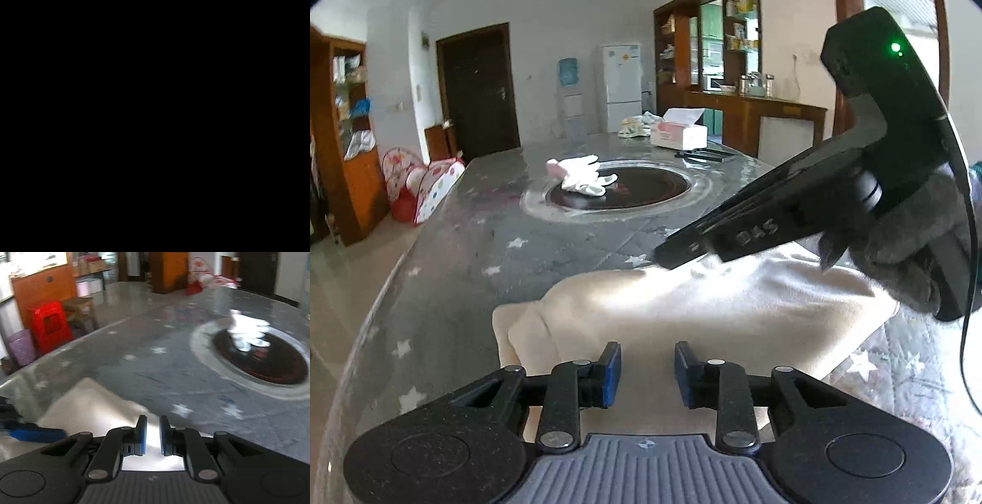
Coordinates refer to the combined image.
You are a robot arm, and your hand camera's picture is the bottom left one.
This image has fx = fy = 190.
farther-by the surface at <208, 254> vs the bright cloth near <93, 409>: 101.7 inches
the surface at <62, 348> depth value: 12.4 inches
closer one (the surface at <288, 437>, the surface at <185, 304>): the surface at <288, 437>
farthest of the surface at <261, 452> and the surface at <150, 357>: the surface at <150, 357>
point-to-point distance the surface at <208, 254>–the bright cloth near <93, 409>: 142.2 inches
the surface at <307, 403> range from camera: 7.9 inches
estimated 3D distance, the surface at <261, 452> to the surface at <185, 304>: 18.6 inches
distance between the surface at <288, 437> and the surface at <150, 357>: 8.7 inches
